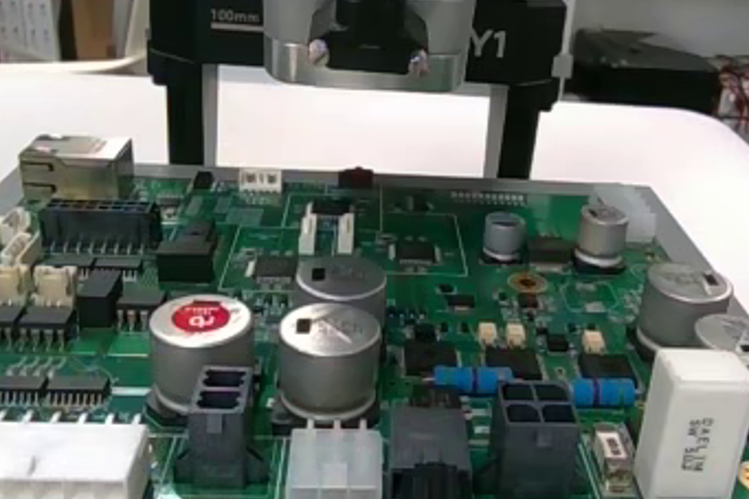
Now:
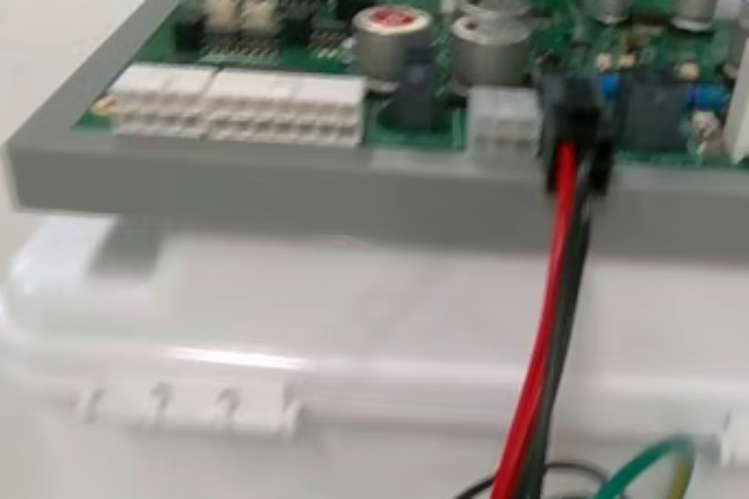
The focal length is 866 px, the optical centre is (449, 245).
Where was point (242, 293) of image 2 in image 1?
out of view
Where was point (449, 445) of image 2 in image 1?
out of view
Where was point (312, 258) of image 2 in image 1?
out of view
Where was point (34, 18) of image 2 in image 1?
out of view
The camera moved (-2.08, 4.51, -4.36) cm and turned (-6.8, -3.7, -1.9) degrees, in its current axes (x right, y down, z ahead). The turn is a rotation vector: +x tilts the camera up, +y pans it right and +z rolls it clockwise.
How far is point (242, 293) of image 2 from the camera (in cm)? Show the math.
In image 1: out of view, so can't triangulate
Depth by eye ≈ 19.0 cm
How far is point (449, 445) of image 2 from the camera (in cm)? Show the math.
In image 1: out of view, so can't triangulate
Depth by eye ≈ 20.9 cm
